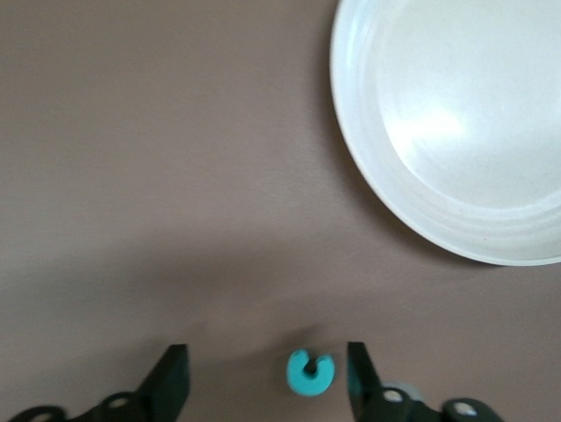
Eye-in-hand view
The surface at (316,172) to the cream-white plate seen at (480,128), how far? Answer in a sentence. The distance from the surface at (316,172) to the cream-white plate seen at (480,128) is 0.097 metres.
The surface at (45,15) to the surface at (430,182), how far? Answer in a sentence. The distance from the surface at (45,15) to the surface at (430,182) is 0.229 metres.
The surface at (550,222) to the surface at (441,153), how far? Answer in a sentence. The distance from the surface at (550,222) to the surface at (441,153) is 0.073 metres.
The surface at (389,214) to the surface at (550,21), how far? Answer in a sentence. The distance from the surface at (389,214) to the surface at (550,21) is 0.143 metres.
How far is the cream-white plate seen at (480,128) from where the picture was taken? Answer in a sentence. Looking through the camera, the cream-white plate seen at (480,128) is about 0.209 metres away.
What's the distance from my viewpoint to the surface at (430,182)? Answer in a sentence. The estimated depth of the surface at (430,182) from the camera is 0.207 metres.
At what distance from the camera does the surface at (45,15) appear? Answer in a sentence. The surface at (45,15) is at a depth of 0.205 metres.
Estimate how far from the lens the surface at (550,21) is. Answer in a sentence. The depth at the surface at (550,21) is 0.208 metres.
